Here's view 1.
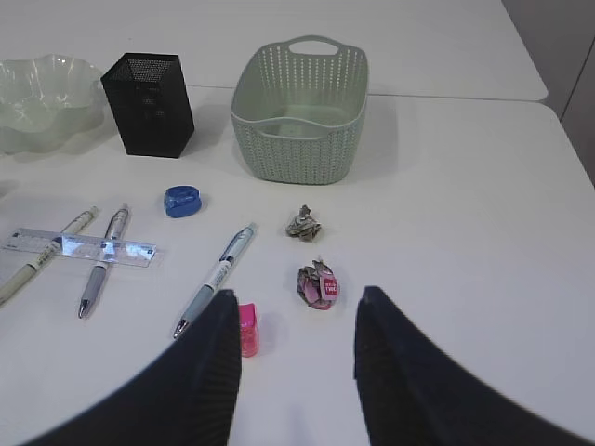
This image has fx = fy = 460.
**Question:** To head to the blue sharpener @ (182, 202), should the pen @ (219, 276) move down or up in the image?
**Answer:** up

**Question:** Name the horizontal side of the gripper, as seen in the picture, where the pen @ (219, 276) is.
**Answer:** left

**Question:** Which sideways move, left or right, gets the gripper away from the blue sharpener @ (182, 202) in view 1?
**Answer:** right

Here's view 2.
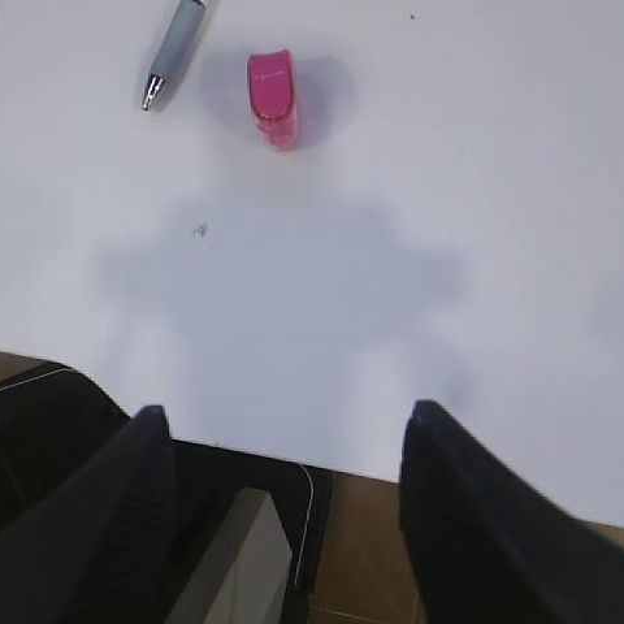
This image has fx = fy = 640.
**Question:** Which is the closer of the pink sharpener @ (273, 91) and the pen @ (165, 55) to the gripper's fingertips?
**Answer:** the pink sharpener

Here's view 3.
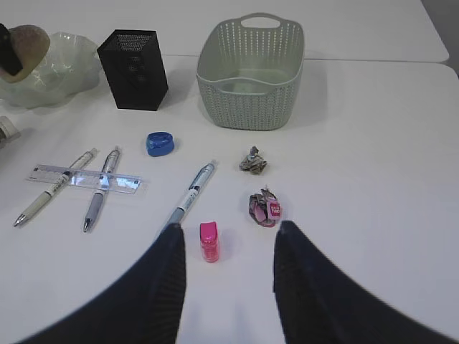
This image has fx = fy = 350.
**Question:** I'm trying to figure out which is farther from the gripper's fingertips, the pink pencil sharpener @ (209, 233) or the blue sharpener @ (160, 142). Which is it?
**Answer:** the blue sharpener

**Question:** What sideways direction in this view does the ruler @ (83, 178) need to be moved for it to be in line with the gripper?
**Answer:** right

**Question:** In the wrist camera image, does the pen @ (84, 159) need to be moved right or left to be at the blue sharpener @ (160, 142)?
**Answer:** right

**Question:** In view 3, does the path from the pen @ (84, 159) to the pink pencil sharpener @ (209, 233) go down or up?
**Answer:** down

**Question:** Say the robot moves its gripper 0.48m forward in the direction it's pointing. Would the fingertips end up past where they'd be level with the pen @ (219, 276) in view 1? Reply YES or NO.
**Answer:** YES

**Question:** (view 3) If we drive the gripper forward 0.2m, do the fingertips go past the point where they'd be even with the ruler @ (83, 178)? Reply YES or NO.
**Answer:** NO

